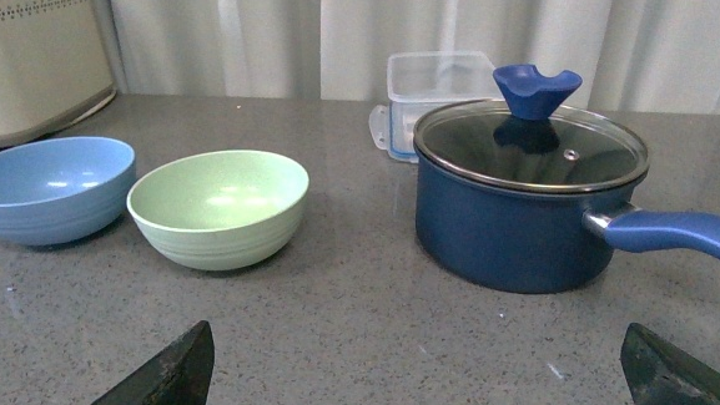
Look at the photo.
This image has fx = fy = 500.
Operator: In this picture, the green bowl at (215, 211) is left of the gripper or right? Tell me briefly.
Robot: For the green bowl at (215, 211), it's left.
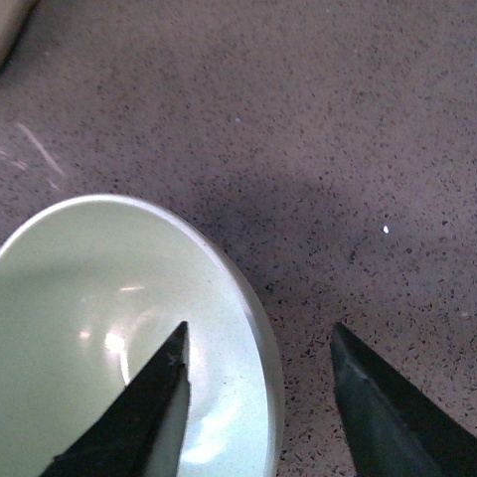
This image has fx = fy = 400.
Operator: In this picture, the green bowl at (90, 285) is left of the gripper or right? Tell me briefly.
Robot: For the green bowl at (90, 285), it's left.
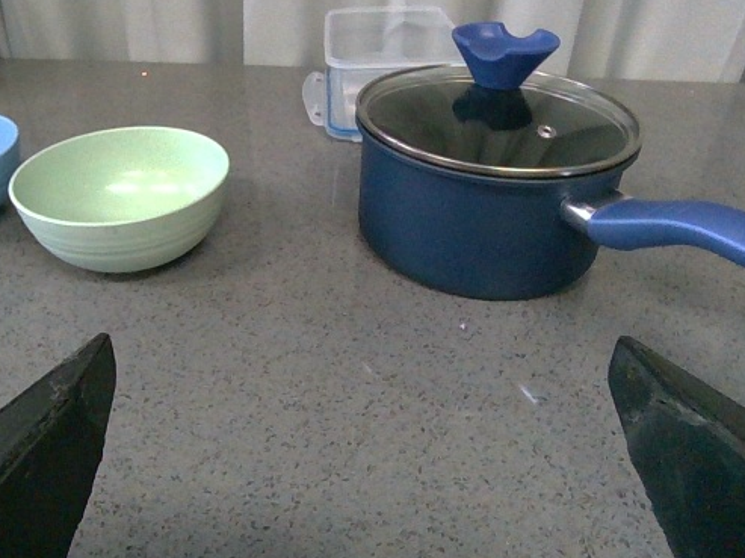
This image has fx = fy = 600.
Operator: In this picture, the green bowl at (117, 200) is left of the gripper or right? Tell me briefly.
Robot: For the green bowl at (117, 200), it's left.
